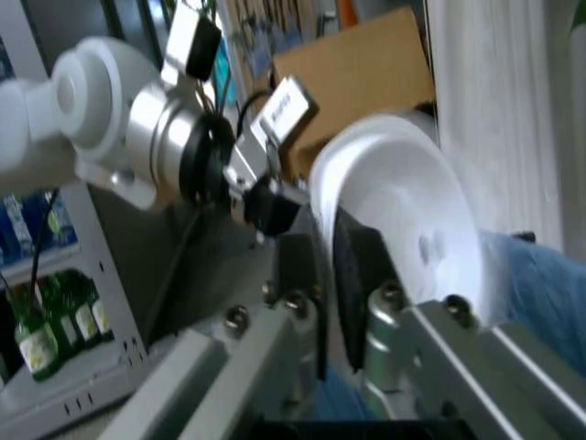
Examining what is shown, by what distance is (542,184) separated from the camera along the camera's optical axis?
0.487 metres

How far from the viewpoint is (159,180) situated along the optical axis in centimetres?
26.3

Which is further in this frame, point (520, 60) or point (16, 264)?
point (16, 264)

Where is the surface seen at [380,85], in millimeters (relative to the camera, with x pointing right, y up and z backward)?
(196, 222, -642)

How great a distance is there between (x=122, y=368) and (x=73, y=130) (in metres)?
0.682

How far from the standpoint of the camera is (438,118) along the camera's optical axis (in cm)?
65.0

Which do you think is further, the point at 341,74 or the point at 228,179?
the point at 341,74

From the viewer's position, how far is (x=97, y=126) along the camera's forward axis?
25.3 centimetres

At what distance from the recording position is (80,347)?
833 mm

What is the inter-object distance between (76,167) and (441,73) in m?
0.630

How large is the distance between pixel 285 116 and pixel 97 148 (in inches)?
6.77

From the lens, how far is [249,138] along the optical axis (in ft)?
0.780

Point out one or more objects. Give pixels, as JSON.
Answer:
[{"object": "white disc", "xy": [402, 230]}]

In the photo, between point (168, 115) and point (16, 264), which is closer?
point (168, 115)

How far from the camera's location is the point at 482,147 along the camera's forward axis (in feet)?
1.747

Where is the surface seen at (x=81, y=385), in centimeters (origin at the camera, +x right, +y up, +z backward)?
(-54.2, -31.9, -76.0)

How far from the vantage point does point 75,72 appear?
24.5cm

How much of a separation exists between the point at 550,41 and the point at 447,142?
18.0 cm
